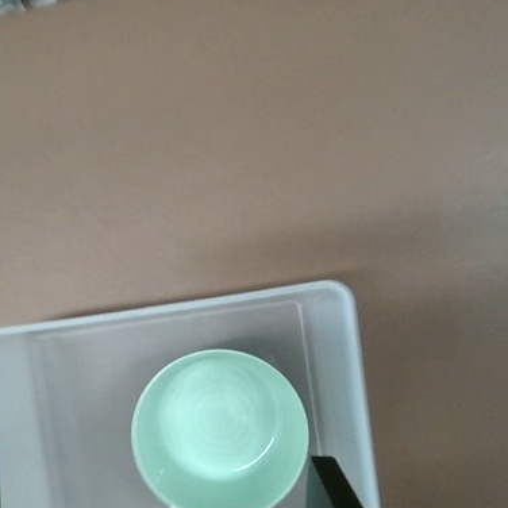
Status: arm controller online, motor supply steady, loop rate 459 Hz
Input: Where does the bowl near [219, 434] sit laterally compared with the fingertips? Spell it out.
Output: Right: three centimetres.
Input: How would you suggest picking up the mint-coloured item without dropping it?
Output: Grip it gently but firmly by the rim and lift it straight up, keeping it level.
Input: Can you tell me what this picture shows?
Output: A pale green bowl sits in a light grey tray on a plain brown surface, with a dark gripper tip at the lower edge.
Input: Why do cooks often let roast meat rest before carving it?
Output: Resting helps the meat hold on to its juices when it is cut.
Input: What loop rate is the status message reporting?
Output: 459 Hz
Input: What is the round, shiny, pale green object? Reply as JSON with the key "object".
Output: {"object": "bowl"}
